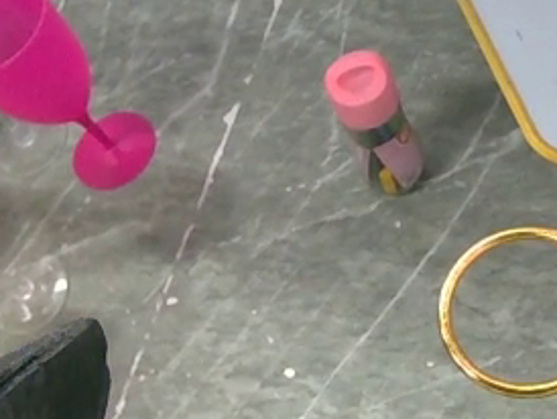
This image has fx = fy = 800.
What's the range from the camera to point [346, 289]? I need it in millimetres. I'd say 564 mm.
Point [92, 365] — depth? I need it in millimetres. Roughly 144 mm from the viewpoint.
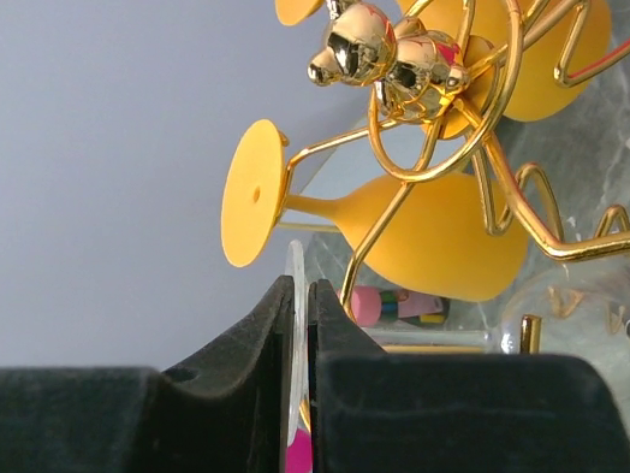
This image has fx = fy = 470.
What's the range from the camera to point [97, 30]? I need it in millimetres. I'd say 541 mm.
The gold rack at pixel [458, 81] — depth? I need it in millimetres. Roughly 142 mm from the viewpoint.
